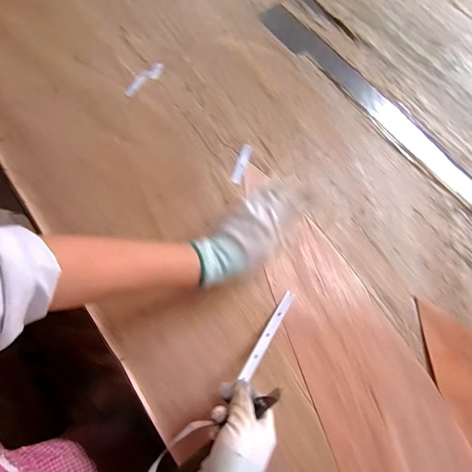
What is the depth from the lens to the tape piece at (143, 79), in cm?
55.4
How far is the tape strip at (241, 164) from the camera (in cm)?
50.6
